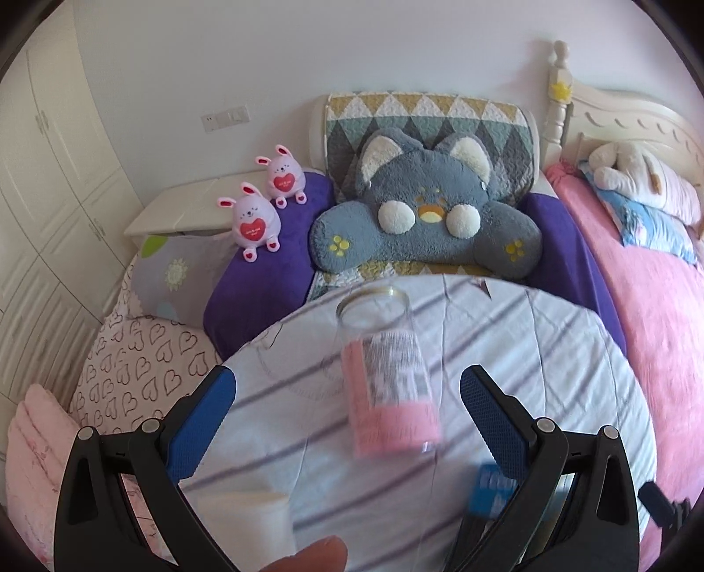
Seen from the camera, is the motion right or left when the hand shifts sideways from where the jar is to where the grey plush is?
Right.
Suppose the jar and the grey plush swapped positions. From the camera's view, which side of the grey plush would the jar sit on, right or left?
Right.
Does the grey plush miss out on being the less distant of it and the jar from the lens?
Yes.
